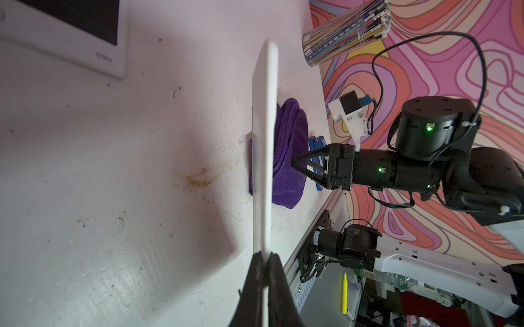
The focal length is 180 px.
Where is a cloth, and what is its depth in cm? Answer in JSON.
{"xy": [286, 181], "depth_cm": 32.8}
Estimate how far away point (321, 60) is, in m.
0.503
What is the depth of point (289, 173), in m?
0.330
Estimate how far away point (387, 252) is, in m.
0.388
